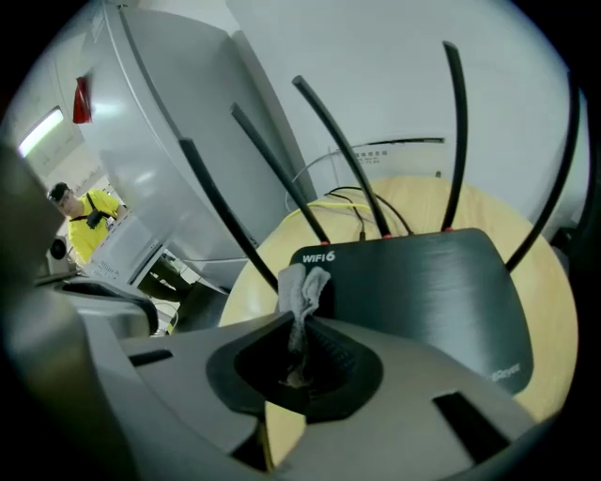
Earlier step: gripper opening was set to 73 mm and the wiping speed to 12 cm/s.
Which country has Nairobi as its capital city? Kenya
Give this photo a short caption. Gripper holding a cloth by a router
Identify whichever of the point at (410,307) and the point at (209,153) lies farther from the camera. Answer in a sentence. Measured from the camera, the farther of the point at (410,307) and the point at (209,153) is the point at (209,153).
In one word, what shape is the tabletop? Round
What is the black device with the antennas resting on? A light wooden table
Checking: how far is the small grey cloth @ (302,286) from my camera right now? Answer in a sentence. The picture puts the small grey cloth @ (302,286) at a depth of 12.0cm.
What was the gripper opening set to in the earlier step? 73 mm
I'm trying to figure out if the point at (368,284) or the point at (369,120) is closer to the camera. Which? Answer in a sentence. The point at (368,284) and the point at (369,120) differ in depth, and the closer of them is the point at (368,284).
